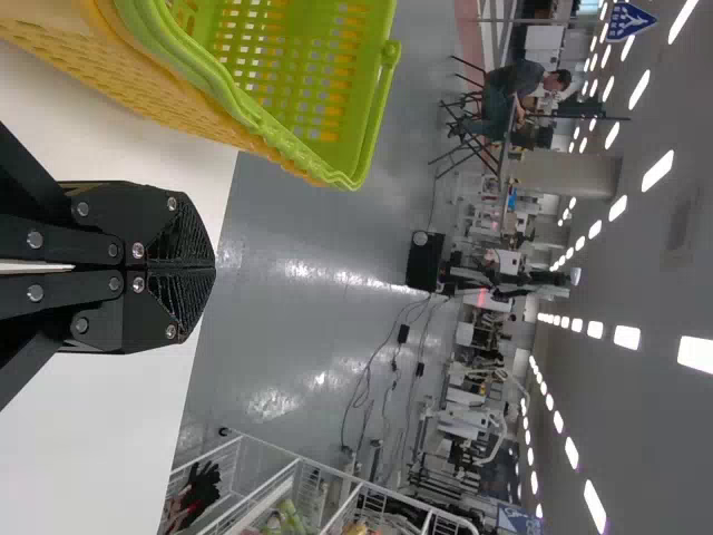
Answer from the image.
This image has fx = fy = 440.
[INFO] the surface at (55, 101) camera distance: 34.0 centimeters.
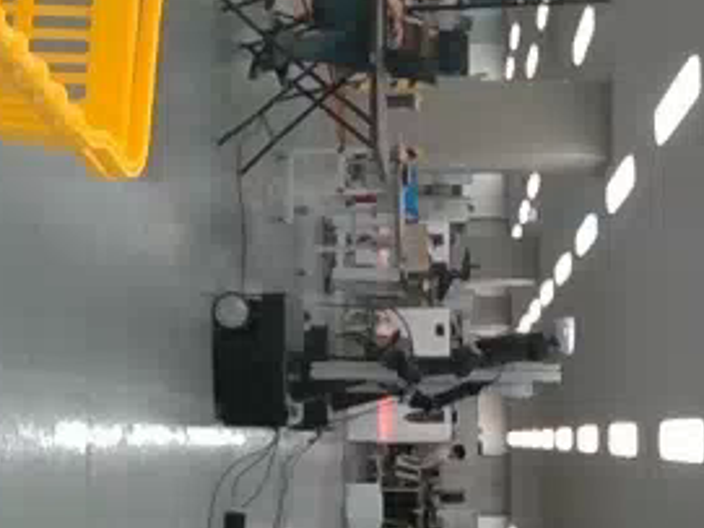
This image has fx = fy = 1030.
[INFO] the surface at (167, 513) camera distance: 376.2 centimeters.
